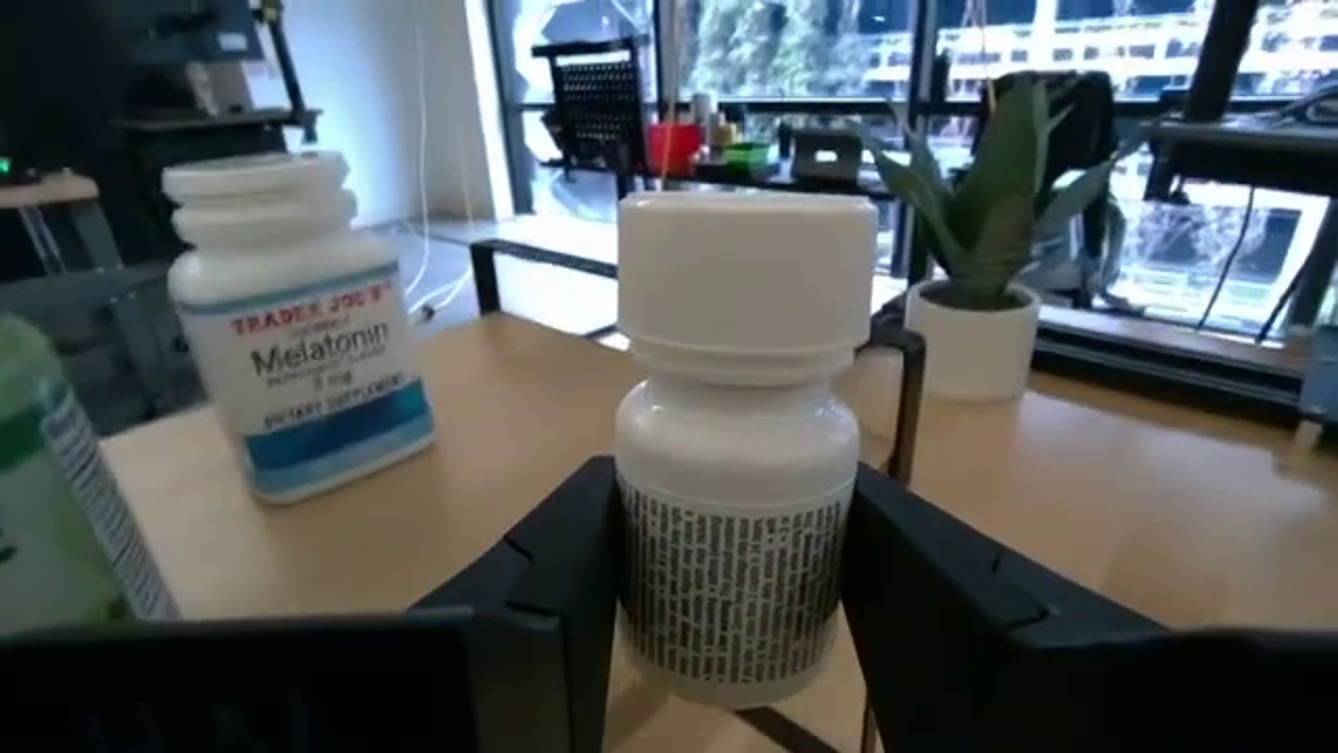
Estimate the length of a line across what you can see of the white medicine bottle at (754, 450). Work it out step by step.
True size ≈ 3.3 cm
Edges: (615, 448), (857, 453)
Size in the image = √((857 - 615)² + (453 - 448)²) = 242 px
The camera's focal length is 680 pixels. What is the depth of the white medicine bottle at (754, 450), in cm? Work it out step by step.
Depth = focal length · true size / size in the image = 680 · 3.3 / 242 = 9.3 cm
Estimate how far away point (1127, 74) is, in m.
2.659
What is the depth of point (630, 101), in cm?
236.9
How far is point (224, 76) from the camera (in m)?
2.630
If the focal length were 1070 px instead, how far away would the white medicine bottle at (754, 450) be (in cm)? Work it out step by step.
Depth = focal length · true size / size in the image = 1070 · 3.3 / 242 = 14.6 cm
